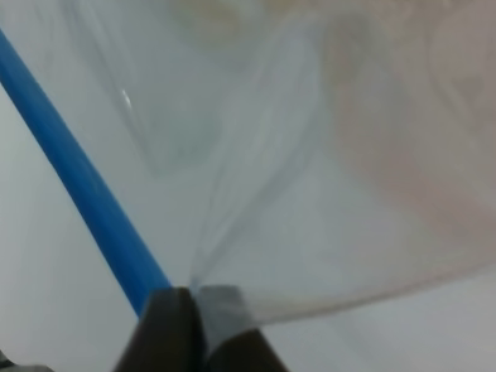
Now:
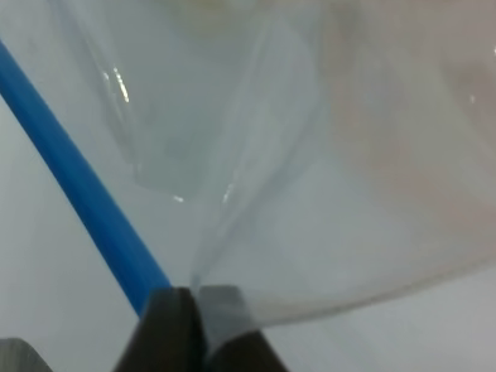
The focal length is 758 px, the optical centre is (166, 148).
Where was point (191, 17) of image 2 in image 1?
[205, 41]
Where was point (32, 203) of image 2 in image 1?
[53, 228]
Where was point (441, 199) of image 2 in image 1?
[458, 217]
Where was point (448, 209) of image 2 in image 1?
[466, 227]
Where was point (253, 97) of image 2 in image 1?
[268, 119]
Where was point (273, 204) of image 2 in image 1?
[291, 225]
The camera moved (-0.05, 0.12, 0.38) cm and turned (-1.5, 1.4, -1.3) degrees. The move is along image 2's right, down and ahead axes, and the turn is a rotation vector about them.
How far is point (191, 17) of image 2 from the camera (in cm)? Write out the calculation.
Same point in image 1: (205, 41)
Lens distortion: small
Without the rotation = (205, 41) rotated by (1.5, -1.4, 1.3) degrees = (189, 22)
Parallax in y = 22 − 17 = 5 px, too small to triangulate
Depth ≈ 28.9 cm
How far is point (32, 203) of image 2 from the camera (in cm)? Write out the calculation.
Same point in image 1: (53, 228)
Lens distortion: small
Without the rotation = (53, 228) rotated by (1.5, -1.4, 1.3) degrees = (33, 205)
Parallax in y = 205 − 203 = 2 px, too small to triangulate
Depth ≈ 38.4 cm
